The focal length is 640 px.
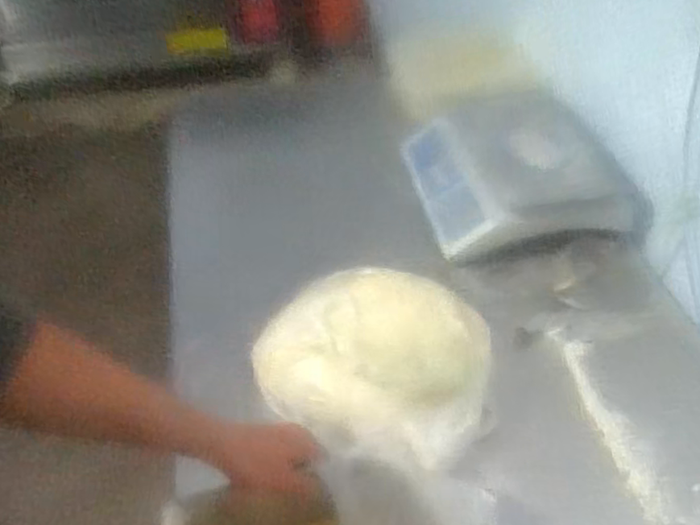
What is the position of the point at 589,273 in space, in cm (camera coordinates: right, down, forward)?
(38.4, 1.8, 102.0)

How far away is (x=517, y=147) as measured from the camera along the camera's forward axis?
114.0 centimetres

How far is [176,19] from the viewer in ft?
1.527

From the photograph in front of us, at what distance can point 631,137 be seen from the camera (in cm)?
106.2

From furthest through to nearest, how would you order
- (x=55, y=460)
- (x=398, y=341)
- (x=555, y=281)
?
(x=555, y=281), (x=398, y=341), (x=55, y=460)

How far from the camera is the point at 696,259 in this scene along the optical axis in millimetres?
966

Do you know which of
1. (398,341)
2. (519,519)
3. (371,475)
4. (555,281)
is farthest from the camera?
(555,281)

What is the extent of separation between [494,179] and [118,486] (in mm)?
814

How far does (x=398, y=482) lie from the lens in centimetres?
62.9

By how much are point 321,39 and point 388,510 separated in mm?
438

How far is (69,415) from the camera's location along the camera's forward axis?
56.5 centimetres

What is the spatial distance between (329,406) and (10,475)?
1.243 feet

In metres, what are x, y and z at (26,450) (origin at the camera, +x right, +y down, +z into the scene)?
(-0.276, 0.161, 0.543)

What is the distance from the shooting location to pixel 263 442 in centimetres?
65.2

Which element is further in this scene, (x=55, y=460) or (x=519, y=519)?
(x=519, y=519)

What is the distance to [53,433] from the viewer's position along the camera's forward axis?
556mm

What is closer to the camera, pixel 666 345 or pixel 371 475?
pixel 371 475

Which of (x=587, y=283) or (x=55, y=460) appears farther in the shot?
(x=587, y=283)

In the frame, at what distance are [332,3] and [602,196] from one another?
74.0 centimetres

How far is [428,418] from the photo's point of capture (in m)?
0.788

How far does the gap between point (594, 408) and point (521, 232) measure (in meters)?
0.333

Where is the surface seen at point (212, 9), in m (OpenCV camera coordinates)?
(-0.100, -0.184, 0.462)

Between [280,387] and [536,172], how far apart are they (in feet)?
1.966
